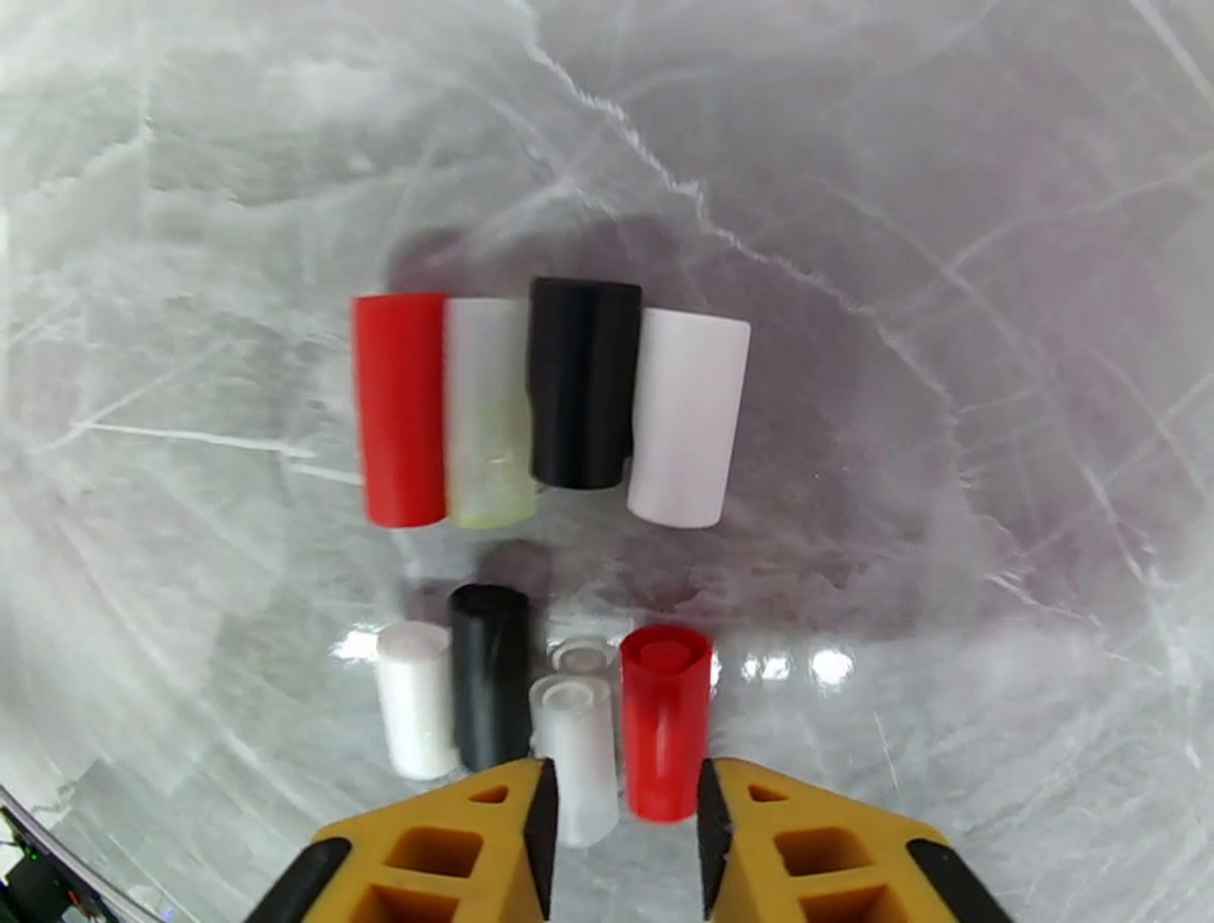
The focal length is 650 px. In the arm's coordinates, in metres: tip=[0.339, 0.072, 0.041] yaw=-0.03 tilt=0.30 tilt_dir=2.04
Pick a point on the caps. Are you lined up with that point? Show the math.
Caps: pixel (547, 401)
Going straight down, the gripper lands at: (649, 724)
Offset right in the picture: about -0.016 m
Offset up in the picture: about 0.056 m
Picture right, in the arm's axes = (cos(yaw), sin(yaw)) = (cos(-0.03), sin(-0.03)) = (1.000, -0.030)
Picture up, in the arm's axes = (-sin(yaw), cos(yaw)) = (0.030, 1.000)
Move = offset right * picture right + offset up * picture up = -0.016 * (1.000, -0.030) + 0.056 * (0.030, 1.000) = (-0.014, 0.056) m
Goal = tip + move = (0.339, 0.072) + (-0.014, 0.056) = (0.325, 0.128) m
Length of the move = sqrt((-0.014)^2 + 0.056^2) = 0.058 m
Lined up (within 0.02 m)? 0.058 >= 0.02, so no
